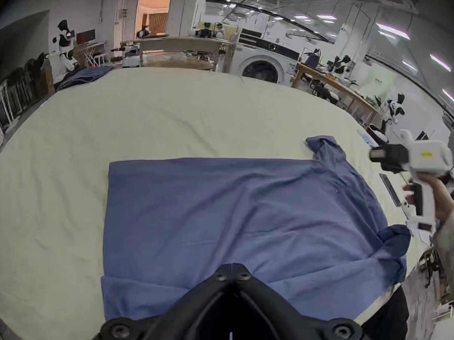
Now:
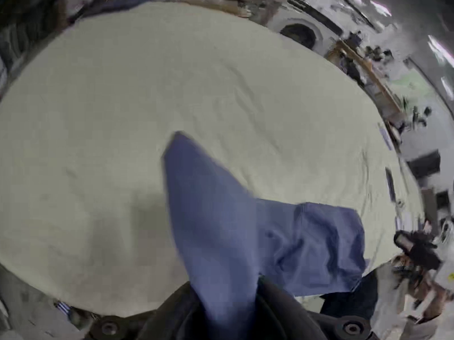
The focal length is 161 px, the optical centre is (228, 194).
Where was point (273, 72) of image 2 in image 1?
[236, 114]
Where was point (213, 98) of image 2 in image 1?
[171, 156]
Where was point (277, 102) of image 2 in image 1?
[243, 144]
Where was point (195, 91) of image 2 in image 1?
[152, 152]
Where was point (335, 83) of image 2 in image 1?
[305, 107]
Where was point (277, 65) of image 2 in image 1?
[240, 106]
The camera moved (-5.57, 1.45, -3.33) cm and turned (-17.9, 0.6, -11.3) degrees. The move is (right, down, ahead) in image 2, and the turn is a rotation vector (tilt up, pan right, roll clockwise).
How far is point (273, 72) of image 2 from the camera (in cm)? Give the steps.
Match in image 1: (236, 114)
Lens distortion: too large to triangulate
Depth by eye ≈ 38.3 cm
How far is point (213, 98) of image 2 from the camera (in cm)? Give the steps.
Match in image 1: (171, 156)
Lens distortion: too large to triangulate
Depth by eye ≈ 27.8 cm
